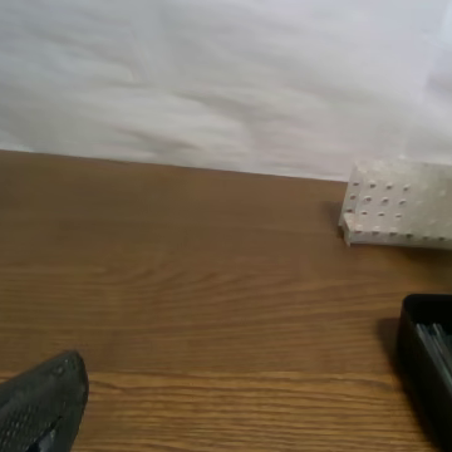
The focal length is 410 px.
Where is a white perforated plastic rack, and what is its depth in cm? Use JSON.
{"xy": [406, 211], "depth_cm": 49.0}
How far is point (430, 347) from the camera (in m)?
0.307
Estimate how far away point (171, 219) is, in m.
0.495
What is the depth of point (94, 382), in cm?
28.7
